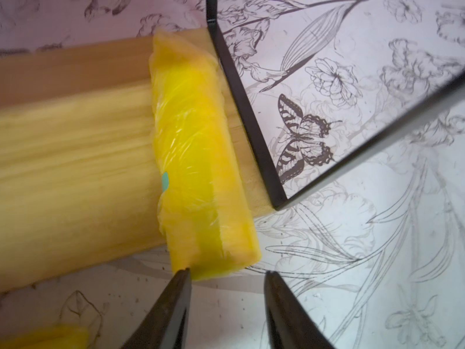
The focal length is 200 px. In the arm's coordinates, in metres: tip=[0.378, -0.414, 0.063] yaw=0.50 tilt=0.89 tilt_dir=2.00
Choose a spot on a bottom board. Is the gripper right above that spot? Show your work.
Bottom board: pixel (50, 151)
Going straight down, the gripper lands at: (223, 276)
Gap right in the image ≈ -0.137 m
Gap up in the image ≈ 0.084 m
Image right, in the arm's axes = (cos(yaw), sin(yaw)) = (cos(0.50), sin(0.50)) = (0.878, 0.479)
Image up, in the arm's axes = (-sin(yaw), cos(yaw)) = (-0.479, 0.878)
Move = gap right * image right + gap up * image up = -0.137 * (0.878, 0.479) + 0.084 * (-0.479, 0.878) = (-0.161, 0.008) m
Goal = tip + move = (0.378, -0.414) + (-0.161, 0.008) = (0.217, -0.406) m
Distance to move = sqrt((-0.161)^2 + 0.008^2) = 0.161 m
Lined up (within 0.02 m)? 0.161 >= 0.02, so no
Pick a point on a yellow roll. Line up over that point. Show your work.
Yellow roll: pixel (197, 169)
Going straight down, the gripper lands at: (223, 276)
Gap right in the image ≈ -0.018 m
Gap up in the image ≈ 0.053 m
Image right, in the arm's axes = (cos(yaw), sin(yaw)) = (cos(0.50), sin(0.50)) = (0.878, 0.479)
Image up, in the arm's axes = (-sin(yaw), cos(yaw)) = (-0.479, 0.878)
Move = gap right * image right + gap up * image up = -0.018 * (0.878, 0.479) + 0.053 * (-0.479, 0.878) = (-0.041, 0.038) m
Goal = tip + move = (0.378, -0.414) + (-0.041, 0.038) = (0.337, -0.376) m
Distance to move = sqrt((-0.041)^2 + 0.038^2) = 0.056 m
Lined up to begin with (within 0.02 m)? 0.056 >= 0.02, so no
